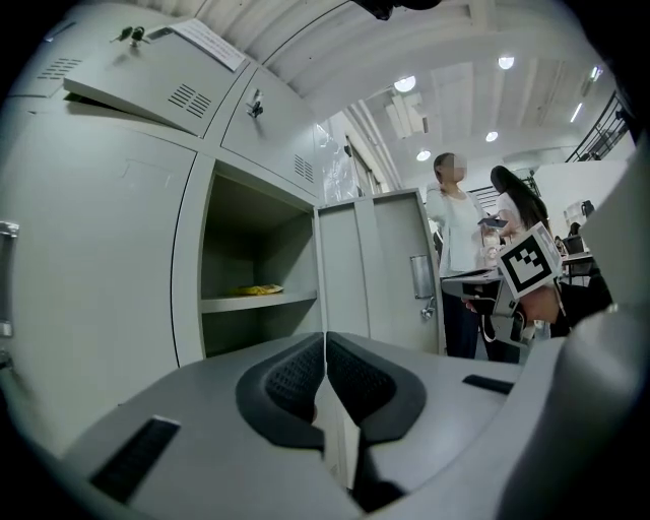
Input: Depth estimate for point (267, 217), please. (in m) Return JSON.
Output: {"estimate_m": 0.436}
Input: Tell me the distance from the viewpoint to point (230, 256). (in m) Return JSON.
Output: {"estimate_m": 0.562}
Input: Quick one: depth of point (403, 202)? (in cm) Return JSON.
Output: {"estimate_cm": 32.6}
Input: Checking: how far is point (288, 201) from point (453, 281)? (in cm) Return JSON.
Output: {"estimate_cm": 36.6}
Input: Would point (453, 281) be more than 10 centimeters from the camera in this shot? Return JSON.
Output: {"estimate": true}
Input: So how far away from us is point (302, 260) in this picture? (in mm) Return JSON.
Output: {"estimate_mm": 457}
